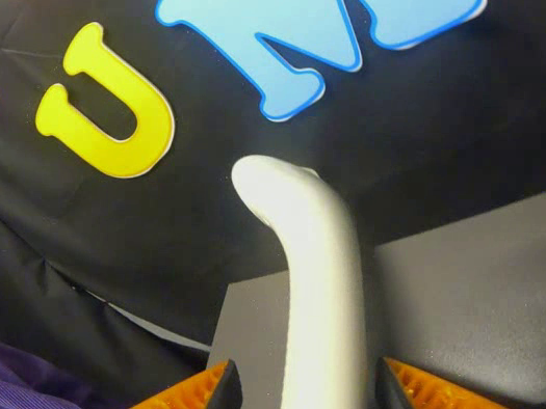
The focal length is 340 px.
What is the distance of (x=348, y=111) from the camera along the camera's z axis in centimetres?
44.4

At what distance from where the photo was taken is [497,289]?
0.122 metres

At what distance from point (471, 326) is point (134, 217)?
73.6 cm

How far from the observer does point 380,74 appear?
15.38 inches

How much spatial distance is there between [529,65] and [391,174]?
28.0cm

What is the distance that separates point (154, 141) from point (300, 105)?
280 millimetres

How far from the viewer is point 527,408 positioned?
7.8 cm

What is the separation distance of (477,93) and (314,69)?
8.56 inches

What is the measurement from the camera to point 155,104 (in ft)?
1.719

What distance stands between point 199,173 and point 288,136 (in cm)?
19.6

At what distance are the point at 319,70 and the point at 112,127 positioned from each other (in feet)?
1.314

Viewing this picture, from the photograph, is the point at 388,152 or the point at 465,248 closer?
the point at 465,248

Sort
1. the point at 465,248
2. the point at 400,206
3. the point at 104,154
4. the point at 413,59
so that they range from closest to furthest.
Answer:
the point at 465,248 → the point at 413,59 → the point at 400,206 → the point at 104,154

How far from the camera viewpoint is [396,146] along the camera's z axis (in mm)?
457

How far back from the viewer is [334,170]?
1.698ft

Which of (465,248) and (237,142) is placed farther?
(237,142)

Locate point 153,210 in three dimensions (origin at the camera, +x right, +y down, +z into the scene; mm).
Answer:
(-260, 12, 709)

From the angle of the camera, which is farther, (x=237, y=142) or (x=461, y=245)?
(x=237, y=142)

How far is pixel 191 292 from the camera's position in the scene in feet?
2.726

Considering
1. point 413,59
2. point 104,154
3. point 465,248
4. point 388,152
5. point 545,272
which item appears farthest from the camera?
point 104,154

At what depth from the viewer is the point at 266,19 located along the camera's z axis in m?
0.377

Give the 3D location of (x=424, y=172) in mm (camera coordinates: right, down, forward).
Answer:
(223, -56, 467)

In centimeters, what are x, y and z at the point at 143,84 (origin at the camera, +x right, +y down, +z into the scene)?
(-21.6, -22.6, 50.0)
